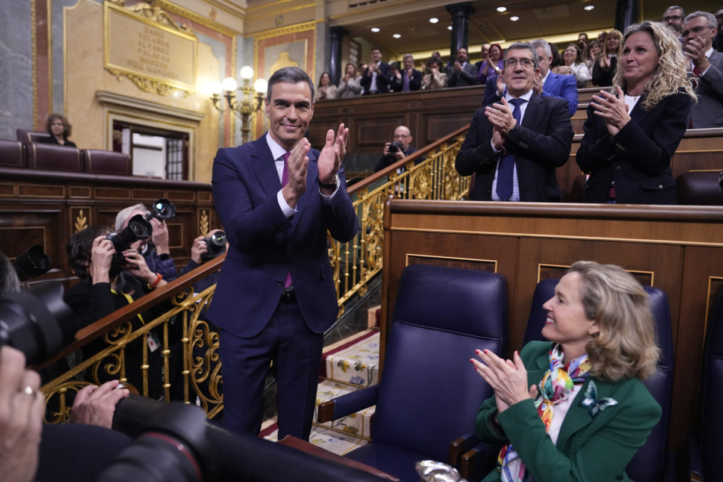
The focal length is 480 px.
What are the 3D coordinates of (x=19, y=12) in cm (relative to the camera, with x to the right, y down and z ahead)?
(-444, -296, 621)

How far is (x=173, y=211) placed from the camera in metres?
2.01

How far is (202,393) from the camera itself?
2131mm

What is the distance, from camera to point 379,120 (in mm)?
6996

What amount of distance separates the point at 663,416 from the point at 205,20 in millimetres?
9228

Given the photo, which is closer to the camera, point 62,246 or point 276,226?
point 276,226

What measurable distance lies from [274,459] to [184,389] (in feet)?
5.52

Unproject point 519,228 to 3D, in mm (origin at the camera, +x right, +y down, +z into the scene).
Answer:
(545, -45, 1648)

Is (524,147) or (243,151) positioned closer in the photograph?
(243,151)

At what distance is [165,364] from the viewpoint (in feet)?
6.30

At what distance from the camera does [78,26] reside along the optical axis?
6.82 metres

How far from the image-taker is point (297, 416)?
4.69 feet

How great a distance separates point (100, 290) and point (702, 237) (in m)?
1.97

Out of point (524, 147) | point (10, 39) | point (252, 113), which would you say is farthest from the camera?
point (252, 113)

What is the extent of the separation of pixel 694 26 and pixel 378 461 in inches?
107

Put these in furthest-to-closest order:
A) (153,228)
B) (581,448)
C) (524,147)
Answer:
(153,228)
(524,147)
(581,448)

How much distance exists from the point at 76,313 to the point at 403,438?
4.11ft

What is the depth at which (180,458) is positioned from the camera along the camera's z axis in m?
0.40

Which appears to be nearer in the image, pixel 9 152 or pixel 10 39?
pixel 9 152

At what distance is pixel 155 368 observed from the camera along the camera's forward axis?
196 centimetres

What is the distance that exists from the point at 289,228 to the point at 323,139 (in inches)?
260

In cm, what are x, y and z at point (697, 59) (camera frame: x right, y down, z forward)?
(177, -96, 252)

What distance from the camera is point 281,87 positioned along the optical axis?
135 cm
